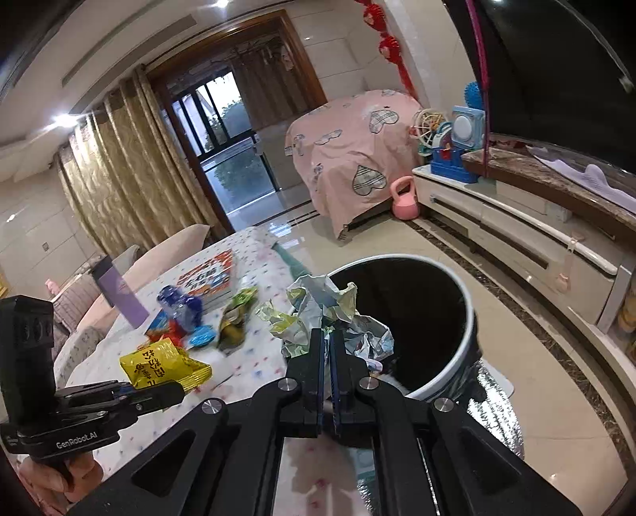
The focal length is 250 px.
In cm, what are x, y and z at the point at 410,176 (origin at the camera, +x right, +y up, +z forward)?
(52.9, 58.9, 134.9)

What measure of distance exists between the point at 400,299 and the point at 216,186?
12.625 ft

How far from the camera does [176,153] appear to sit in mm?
1792

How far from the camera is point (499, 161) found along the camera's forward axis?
0.625 metres

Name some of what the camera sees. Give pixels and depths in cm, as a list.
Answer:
- crumpled paper wad [326, 314]: 13.2 cm
- purple bottle [119, 294]: 44.5 cm
- yellow wrapper [163, 365]: 14.3 cm
- TV cabinet [517, 234]: 63.3 cm

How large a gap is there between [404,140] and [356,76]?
50.81 inches

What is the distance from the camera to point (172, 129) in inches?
69.60

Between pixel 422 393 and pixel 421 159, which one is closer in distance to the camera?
pixel 422 393

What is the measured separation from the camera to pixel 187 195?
201.5 centimetres

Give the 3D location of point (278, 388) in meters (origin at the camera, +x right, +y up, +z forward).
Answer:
(-0.015, -0.039, 0.075)

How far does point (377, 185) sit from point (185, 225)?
6.198 ft

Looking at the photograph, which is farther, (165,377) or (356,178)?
(356,178)

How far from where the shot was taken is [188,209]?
2086 mm

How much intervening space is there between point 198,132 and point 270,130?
3.878ft

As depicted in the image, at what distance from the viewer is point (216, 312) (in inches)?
16.03

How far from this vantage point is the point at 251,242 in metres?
0.622

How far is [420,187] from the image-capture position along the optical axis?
1.245 meters

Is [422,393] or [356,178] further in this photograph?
[356,178]
